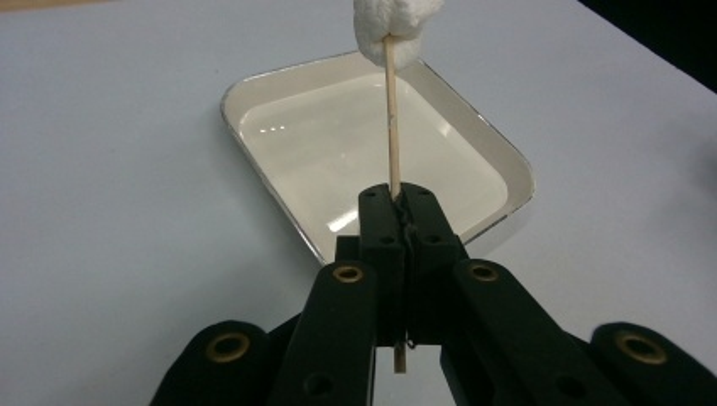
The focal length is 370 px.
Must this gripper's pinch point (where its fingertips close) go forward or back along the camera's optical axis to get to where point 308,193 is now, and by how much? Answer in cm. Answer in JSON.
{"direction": "forward", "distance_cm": 8.8}

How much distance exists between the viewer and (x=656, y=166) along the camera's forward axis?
11.42 inches

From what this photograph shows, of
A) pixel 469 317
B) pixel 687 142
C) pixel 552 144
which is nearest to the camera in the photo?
pixel 469 317

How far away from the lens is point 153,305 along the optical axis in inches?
6.09

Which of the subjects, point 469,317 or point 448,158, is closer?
point 469,317

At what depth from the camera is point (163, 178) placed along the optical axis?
0.189m

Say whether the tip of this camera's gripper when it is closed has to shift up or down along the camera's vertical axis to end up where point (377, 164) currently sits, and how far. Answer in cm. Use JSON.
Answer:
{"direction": "up", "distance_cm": 3.1}

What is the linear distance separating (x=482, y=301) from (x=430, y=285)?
0.053 ft

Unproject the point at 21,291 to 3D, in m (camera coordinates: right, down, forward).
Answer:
(-0.136, 0.036, 0.147)

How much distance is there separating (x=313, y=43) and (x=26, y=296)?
0.763ft

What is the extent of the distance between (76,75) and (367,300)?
24.3cm

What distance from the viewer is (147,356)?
0.144 m

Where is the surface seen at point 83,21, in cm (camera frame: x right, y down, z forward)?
(-18.2, -12.1, 24.1)

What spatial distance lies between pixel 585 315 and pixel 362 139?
0.162 meters

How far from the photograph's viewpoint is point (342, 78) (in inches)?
10.15

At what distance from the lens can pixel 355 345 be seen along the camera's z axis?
56mm

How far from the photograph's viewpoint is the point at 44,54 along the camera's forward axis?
0.717 ft

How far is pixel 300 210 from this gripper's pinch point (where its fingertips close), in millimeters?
90

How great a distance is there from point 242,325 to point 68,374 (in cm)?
12.2

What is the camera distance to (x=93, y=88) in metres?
0.212

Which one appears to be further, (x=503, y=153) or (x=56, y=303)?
(x=503, y=153)

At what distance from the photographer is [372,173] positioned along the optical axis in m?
0.220

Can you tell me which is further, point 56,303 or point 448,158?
point 448,158

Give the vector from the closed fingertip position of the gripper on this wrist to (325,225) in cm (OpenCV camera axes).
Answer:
(-2.7, 0.4, 7.9)

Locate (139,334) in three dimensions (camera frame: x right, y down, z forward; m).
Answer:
(-0.089, 0.053, 0.147)

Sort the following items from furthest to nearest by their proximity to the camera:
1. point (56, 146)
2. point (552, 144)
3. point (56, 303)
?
1. point (552, 144)
2. point (56, 146)
3. point (56, 303)
